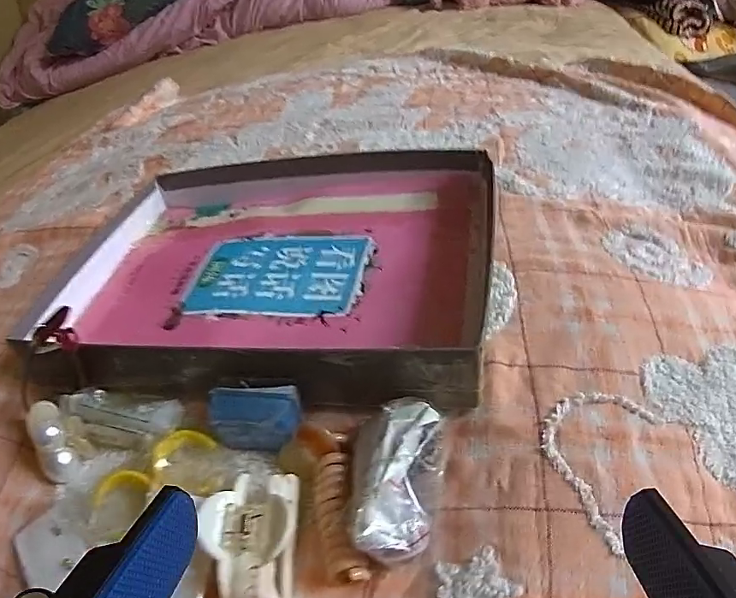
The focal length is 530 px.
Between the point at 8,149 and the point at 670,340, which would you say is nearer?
the point at 670,340

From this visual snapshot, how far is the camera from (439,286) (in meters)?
0.318

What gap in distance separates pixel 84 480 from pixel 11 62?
5.939 ft

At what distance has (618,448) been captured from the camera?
0.687ft

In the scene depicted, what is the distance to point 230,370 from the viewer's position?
0.252 meters

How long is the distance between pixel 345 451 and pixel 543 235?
0.204m

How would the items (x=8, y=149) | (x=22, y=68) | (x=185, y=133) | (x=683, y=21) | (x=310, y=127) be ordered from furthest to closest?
1. (x=22, y=68)
2. (x=683, y=21)
3. (x=8, y=149)
4. (x=185, y=133)
5. (x=310, y=127)

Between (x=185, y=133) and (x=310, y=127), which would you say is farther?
(x=185, y=133)

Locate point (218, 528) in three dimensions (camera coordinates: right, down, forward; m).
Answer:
(-0.060, 0.088, 0.187)

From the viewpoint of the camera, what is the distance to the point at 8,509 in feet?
0.770

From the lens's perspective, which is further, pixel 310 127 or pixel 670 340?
pixel 310 127

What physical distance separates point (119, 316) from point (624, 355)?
32.6cm

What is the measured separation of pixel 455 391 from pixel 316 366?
6.5 centimetres

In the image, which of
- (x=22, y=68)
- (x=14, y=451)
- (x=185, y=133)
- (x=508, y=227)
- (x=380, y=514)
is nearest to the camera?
(x=380, y=514)

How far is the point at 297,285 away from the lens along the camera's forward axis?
13.22 inches

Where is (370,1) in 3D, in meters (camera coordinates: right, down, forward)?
(-0.007, -0.889, 1.388)

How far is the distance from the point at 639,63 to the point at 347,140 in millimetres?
456

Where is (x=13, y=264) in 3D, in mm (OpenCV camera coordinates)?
(-376, -45, 465)

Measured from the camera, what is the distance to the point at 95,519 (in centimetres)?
22.5

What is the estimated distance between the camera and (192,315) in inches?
13.00

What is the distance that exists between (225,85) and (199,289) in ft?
2.238

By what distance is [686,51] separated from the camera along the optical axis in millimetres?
1210

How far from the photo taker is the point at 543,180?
0.413 meters
